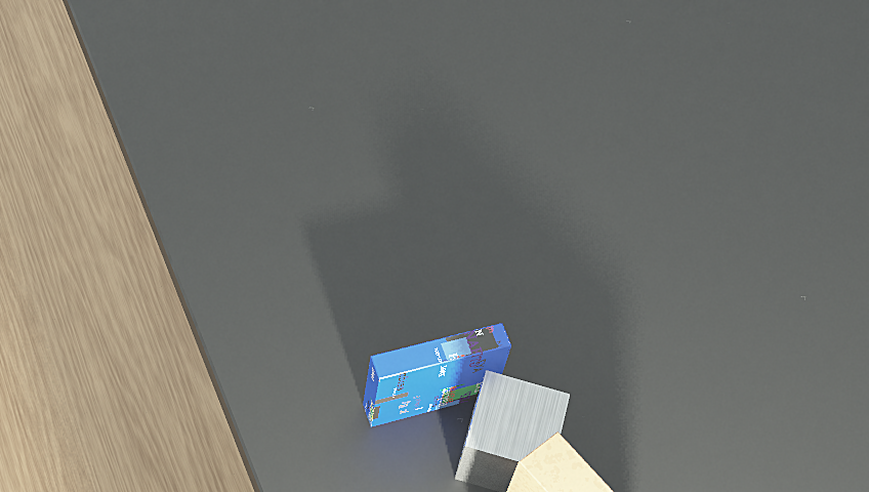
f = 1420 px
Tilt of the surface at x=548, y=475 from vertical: 90 deg
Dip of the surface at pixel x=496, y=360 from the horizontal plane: 90 deg
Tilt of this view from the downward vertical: 33 deg
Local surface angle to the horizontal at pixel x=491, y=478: 90 deg
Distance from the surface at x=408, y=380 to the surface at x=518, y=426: 3.3 inches
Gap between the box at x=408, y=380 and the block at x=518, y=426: 0.2 inches
